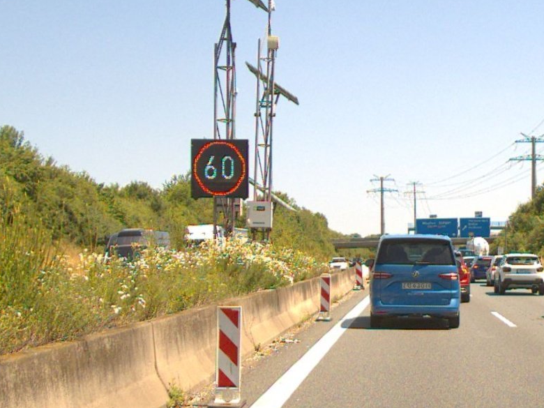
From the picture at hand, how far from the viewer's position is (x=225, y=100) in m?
23.2

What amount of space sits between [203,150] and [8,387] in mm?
15521

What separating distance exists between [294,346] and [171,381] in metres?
6.85

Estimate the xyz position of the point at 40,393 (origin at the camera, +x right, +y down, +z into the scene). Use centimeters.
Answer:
(-155, 122, 788)

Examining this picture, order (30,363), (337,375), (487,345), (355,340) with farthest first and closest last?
(355,340)
(487,345)
(337,375)
(30,363)

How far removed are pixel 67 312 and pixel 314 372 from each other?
568 centimetres

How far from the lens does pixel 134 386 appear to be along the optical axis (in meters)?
10.2

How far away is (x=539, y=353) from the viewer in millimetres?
16743

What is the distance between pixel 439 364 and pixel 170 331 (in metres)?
4.76

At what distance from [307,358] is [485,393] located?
465 cm

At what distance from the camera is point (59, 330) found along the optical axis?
29.5 feet

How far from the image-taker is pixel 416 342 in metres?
19.0

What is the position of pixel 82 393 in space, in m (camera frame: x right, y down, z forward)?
(-1.42, 1.37, 8.75)

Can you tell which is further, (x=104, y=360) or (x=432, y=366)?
(x=432, y=366)

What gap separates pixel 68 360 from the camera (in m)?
8.53

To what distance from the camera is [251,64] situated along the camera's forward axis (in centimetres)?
2829

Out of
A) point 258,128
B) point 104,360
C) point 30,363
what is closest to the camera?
point 30,363

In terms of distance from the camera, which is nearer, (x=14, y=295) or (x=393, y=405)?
(x=14, y=295)

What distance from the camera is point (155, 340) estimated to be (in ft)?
37.0

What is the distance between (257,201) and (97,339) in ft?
59.2

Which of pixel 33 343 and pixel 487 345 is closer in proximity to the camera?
pixel 33 343

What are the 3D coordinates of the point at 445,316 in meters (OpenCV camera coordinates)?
(3.59, 2.22, 23.11)

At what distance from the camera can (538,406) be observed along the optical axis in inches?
432
